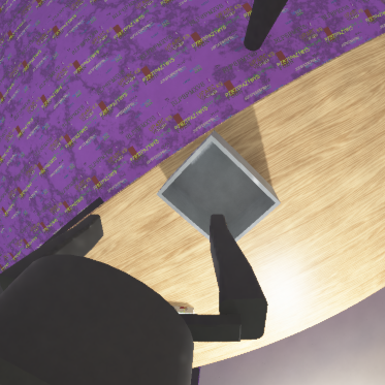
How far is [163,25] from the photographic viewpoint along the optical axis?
111.4cm

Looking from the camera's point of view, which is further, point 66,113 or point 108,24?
point 66,113

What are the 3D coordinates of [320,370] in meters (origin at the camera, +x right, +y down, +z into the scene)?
(0.426, 0.624, 0.655)

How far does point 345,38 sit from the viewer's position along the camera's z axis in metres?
1.00

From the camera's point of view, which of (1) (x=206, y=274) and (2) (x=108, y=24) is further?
(2) (x=108, y=24)

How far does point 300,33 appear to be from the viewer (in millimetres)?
1033

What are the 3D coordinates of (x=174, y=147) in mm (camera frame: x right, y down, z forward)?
(-99, -237, 1324)

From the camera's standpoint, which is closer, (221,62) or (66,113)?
(221,62)

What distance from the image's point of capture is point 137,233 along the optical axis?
22.48 inches

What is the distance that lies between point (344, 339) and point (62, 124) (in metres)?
1.75

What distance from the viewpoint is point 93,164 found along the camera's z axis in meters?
1.42

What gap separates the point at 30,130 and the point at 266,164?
5.093ft

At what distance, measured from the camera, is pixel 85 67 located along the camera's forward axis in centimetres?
123.5

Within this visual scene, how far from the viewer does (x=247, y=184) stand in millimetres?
496

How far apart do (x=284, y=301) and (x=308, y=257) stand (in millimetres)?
146

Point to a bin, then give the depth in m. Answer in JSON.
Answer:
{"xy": [219, 189], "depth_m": 0.507}

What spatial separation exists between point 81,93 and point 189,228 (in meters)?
1.16

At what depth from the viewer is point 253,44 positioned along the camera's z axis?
984 millimetres
